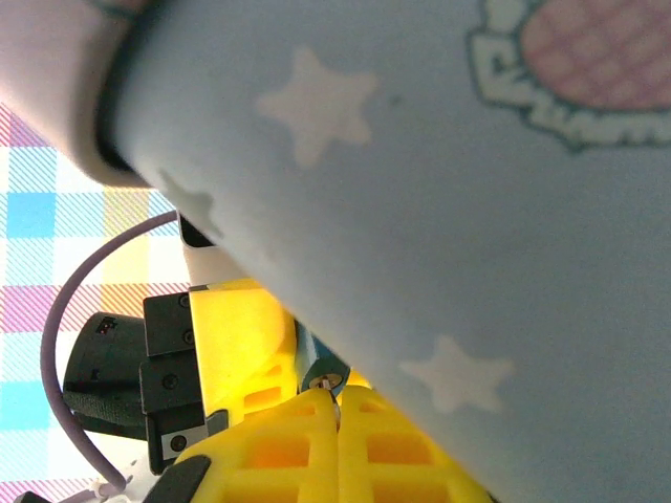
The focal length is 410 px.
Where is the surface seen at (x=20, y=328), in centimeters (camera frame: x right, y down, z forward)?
(-53.8, 13.1, 70.7)

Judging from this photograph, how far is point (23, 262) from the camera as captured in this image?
2.382ft

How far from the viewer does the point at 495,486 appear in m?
0.054

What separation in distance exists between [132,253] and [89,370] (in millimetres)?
614

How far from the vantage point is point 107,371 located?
0.717 ft

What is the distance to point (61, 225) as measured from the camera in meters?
0.749

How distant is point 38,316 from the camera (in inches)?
28.21

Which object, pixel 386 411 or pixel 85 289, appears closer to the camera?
pixel 386 411

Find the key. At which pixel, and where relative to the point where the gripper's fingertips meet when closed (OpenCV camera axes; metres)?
(337, 409), offset (0.000, -0.005, -0.014)

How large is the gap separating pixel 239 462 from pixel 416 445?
3.0 cm

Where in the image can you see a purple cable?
(49,347)

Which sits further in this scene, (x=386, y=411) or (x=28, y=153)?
(x=28, y=153)

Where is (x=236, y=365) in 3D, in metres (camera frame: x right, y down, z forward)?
(-0.024, 0.029, 0.105)

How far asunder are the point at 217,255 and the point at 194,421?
69 mm

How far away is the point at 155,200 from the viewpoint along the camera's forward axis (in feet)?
2.536

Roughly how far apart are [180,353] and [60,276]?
28.12 inches

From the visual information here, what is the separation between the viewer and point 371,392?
84 mm

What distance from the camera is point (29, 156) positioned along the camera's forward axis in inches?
29.35

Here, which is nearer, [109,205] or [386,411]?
[386,411]
